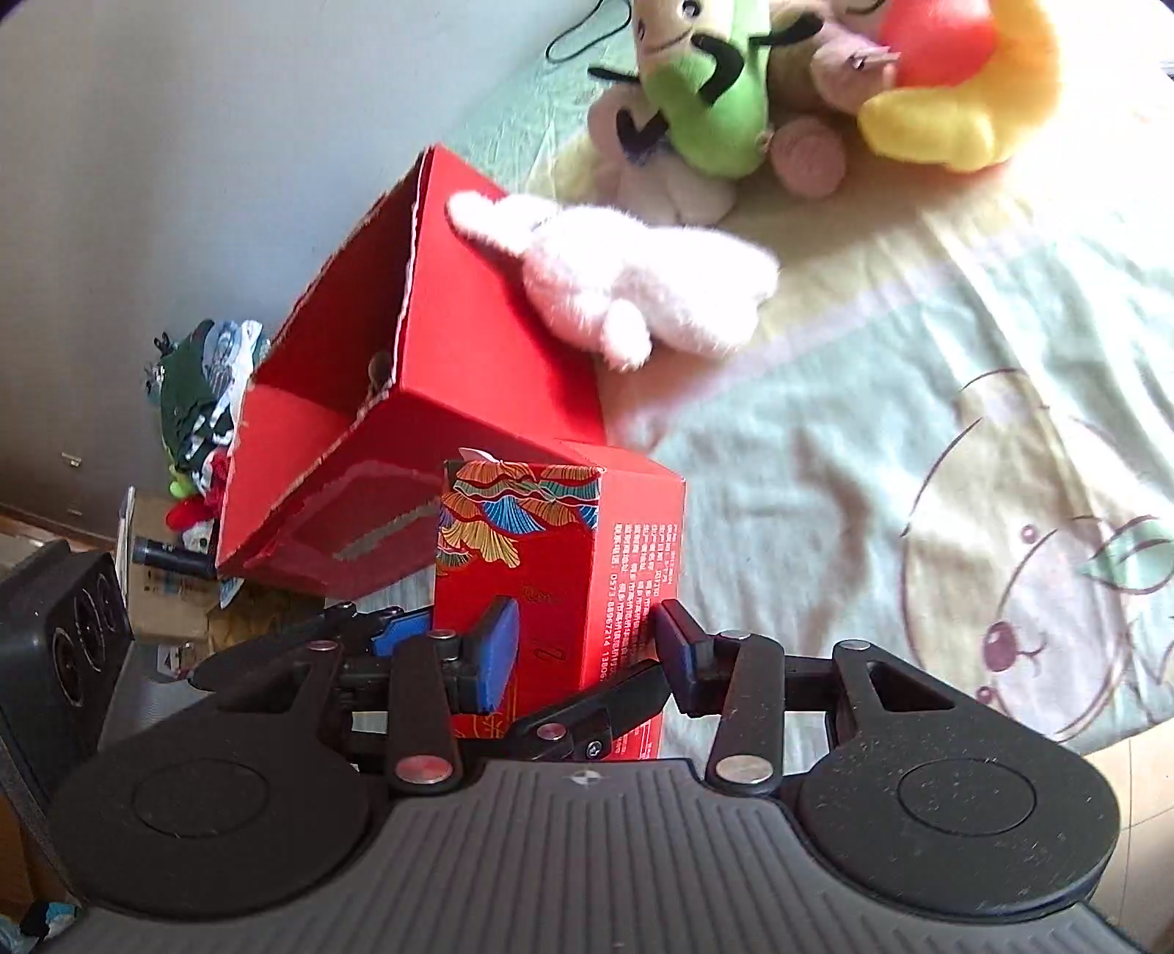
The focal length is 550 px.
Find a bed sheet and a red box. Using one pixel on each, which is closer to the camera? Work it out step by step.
Bed sheet: pixel (931, 465), depth ≈ 18.1 cm
Red box: pixel (580, 538), depth ≈ 12.1 cm
Compare the depths: 12.1 < 18.1
Answer: red box
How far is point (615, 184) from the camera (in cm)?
29.9
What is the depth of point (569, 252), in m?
0.25
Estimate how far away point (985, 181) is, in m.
0.18
